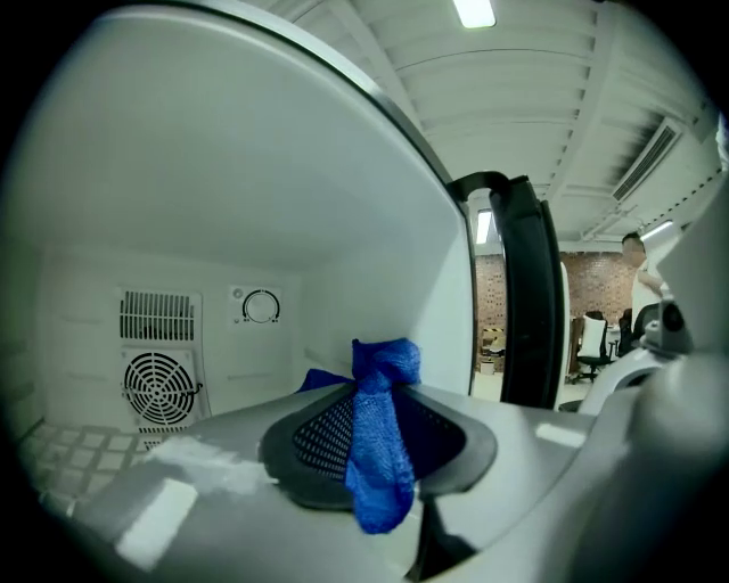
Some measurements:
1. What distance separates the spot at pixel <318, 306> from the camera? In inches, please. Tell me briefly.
Around 7.5in.
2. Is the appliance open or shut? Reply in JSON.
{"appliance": "open"}
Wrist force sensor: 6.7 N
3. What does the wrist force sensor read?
The wrist force sensor reads 6.7 N.
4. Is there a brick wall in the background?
Yes, there is a brick wall in the background.
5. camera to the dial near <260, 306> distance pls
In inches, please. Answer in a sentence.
The camera is 7.5in from the dial near <260, 306>.
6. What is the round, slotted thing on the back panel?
It is a fan grille.
